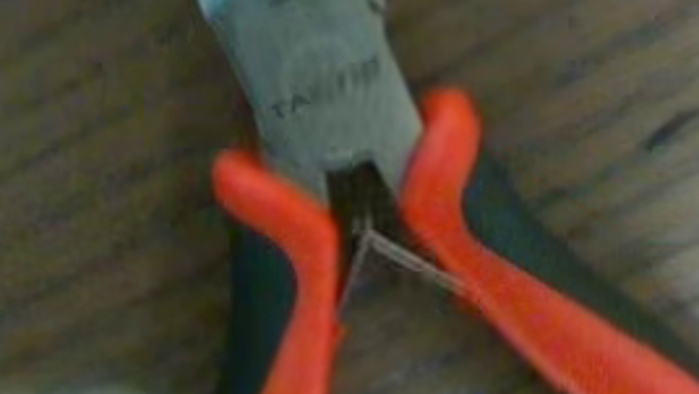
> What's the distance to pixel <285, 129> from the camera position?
Roughly 7.3 cm from the viewpoint.
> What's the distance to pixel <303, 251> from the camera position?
Roughly 7.5 cm from the viewpoint.
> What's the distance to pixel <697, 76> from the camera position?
Roughly 8.6 cm from the viewpoint.
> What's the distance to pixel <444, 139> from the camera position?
Roughly 7.5 cm from the viewpoint.
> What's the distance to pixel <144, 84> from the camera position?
Roughly 8.1 cm from the viewpoint.
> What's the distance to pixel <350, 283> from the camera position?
Roughly 8.6 cm from the viewpoint.
